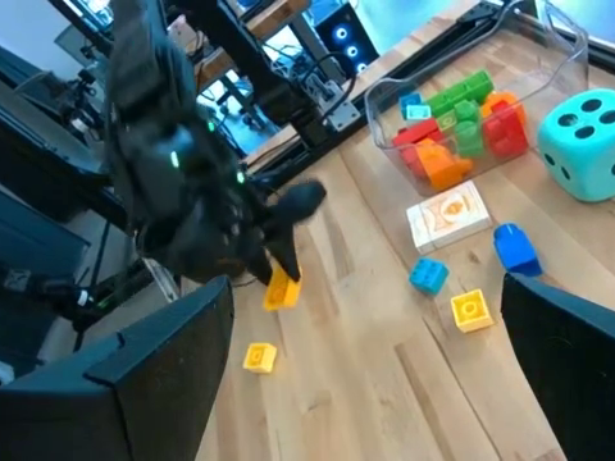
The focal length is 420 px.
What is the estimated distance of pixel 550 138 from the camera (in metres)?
0.400

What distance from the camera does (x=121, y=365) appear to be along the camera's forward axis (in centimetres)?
6.5

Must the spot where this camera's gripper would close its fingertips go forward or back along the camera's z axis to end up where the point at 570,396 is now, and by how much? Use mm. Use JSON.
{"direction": "back", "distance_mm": 31}

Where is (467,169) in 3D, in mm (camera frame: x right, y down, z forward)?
(201, -77, 511)

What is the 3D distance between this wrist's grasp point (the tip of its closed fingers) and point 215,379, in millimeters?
44

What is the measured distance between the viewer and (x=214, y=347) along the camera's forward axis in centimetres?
9.3

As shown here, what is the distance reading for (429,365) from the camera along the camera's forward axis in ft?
1.375

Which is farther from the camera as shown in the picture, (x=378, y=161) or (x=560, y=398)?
(x=378, y=161)

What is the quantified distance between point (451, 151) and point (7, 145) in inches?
25.08

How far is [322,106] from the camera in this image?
80.2cm

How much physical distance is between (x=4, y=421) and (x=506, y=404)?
0.399 m

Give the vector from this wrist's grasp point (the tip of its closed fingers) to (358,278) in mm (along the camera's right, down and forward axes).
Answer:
(49, 45, 438)

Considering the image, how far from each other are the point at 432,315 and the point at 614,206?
21.6 cm

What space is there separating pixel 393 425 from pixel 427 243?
20.4 cm

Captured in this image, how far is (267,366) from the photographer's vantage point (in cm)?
53.1

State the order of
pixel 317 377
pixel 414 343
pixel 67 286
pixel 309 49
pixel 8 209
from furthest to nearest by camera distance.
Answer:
pixel 8 209, pixel 309 49, pixel 67 286, pixel 317 377, pixel 414 343

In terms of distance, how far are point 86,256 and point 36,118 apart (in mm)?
1170

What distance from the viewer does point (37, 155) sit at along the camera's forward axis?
662 mm

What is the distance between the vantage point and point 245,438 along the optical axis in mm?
502

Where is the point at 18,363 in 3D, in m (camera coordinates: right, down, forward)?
(-1.852, 0.854, 2.808)

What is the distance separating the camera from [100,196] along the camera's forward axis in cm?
72.8

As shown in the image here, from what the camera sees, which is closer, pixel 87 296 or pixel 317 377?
pixel 317 377

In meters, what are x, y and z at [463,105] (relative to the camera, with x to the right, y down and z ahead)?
(0.196, -0.157, 0.507)

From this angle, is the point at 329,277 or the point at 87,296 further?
the point at 87,296

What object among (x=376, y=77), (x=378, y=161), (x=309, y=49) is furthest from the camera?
(x=309, y=49)

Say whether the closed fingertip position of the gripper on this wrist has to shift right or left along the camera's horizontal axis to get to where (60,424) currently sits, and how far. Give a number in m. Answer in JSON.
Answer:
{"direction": "left", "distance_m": 0.047}

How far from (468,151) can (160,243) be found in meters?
0.499
